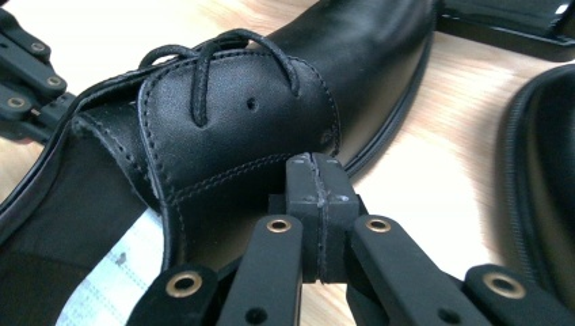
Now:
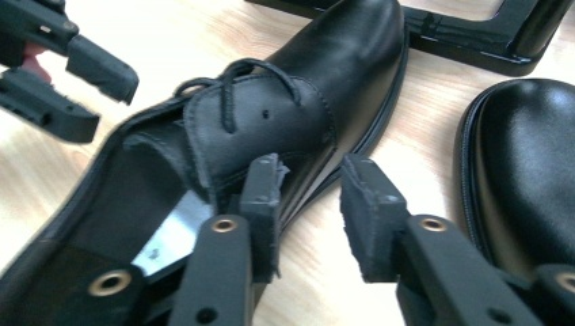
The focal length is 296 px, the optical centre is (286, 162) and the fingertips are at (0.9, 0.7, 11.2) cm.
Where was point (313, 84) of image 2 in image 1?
[317, 70]
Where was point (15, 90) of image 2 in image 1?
out of view
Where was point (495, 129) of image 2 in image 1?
[555, 125]
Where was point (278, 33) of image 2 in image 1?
[279, 14]
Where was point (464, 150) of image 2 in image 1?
[509, 149]
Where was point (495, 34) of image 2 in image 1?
[536, 12]
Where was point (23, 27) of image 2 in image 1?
out of view
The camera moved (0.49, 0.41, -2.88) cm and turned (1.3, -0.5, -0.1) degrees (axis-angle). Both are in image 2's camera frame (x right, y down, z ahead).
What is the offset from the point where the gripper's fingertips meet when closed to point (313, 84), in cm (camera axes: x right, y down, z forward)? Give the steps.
In image 1: (317, 70)
Lens distortion: small
Corrected for the turn = (317, 70) rotated by (-1.3, 0.5, 0.1) degrees = (320, 77)
Parallax in x = 320 - 313 = 7 px, too small to triangulate
Depth ~ 14.2 cm
Right of the camera = (x - centre x) * depth / focal length = (313 - 286) * 14.2 / 296 = 1.3 cm
Down from the camera = (y - centre y) * depth / focal length = (84 - 162) * 14.2 / 296 = -3.7 cm
From the fingertips = (right, down, depth) - fingertips = (1.3, -3.7, 14.2) - (0.9, 0.7, 11.2) = (0.4, -4.4, 3.0) cm
Is that point where the fingertips would close? no
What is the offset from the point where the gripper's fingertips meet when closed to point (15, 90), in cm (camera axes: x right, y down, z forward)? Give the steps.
In image 1: out of view, so can't triangulate
Depth ~ 13.0 cm
Right of the camera = (x - centre x) * depth / focal length = (15 - 286) * 13.0 / 296 = -11.9 cm
Down from the camera = (y - centre y) * depth / focal length = (90 - 162) * 13.0 / 296 = -3.2 cm
From the fingertips = (right, down, depth) - fingertips = (-11.9, -3.2, 13.0) - (0.9, 0.7, 11.2) = (-12.8, -3.9, 1.8) cm
Is that point where the fingertips would close? no
